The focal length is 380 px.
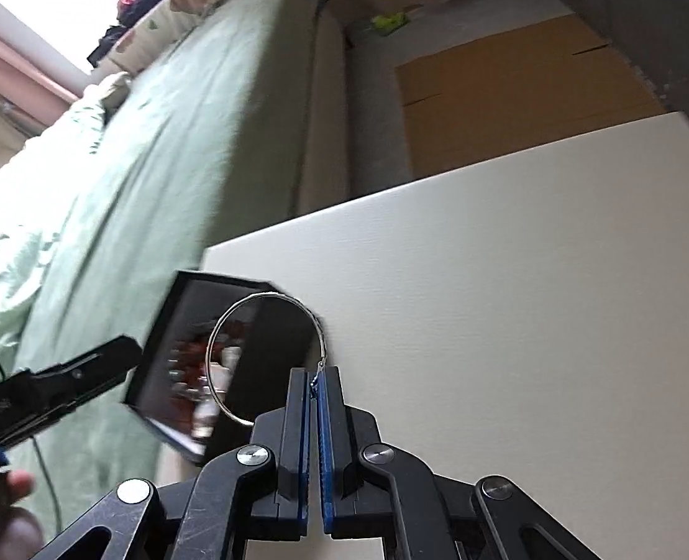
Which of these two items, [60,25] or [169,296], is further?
[60,25]

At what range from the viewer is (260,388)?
0.20m

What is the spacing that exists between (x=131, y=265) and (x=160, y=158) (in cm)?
25.2

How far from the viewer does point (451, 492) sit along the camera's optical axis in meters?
0.07

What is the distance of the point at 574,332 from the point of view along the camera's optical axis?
16.5 cm

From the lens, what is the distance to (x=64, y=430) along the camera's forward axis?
0.37m

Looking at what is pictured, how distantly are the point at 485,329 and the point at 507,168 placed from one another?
110 millimetres

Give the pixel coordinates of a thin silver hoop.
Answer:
(264, 294)

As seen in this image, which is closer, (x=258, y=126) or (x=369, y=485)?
(x=369, y=485)

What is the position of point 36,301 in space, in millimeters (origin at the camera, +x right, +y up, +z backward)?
(-743, -50, -709)

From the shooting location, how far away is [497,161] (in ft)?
0.77

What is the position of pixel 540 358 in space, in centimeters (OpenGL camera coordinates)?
(9.8, -3.8, -16.9)

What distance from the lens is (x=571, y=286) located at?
0.578 ft

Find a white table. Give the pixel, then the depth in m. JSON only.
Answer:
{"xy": [553, 291], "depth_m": 0.180}

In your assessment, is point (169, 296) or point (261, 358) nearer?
point (261, 358)

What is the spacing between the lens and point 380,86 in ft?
3.69

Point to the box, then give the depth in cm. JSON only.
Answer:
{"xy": [181, 347], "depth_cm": 25.3}

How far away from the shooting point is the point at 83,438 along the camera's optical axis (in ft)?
1.10

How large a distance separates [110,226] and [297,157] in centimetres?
34.8

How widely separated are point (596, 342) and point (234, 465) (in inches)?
6.69
